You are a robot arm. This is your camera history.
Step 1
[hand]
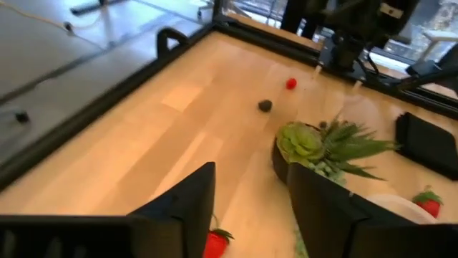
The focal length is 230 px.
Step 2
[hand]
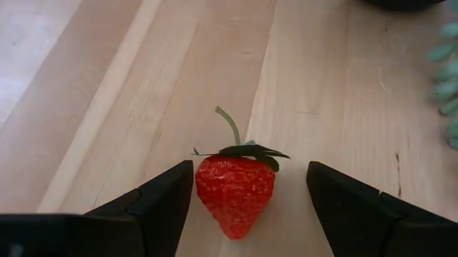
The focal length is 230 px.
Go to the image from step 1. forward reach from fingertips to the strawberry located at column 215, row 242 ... 10 cm
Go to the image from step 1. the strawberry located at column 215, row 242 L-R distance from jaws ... 3 cm left
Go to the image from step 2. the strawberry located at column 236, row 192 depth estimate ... 9 cm
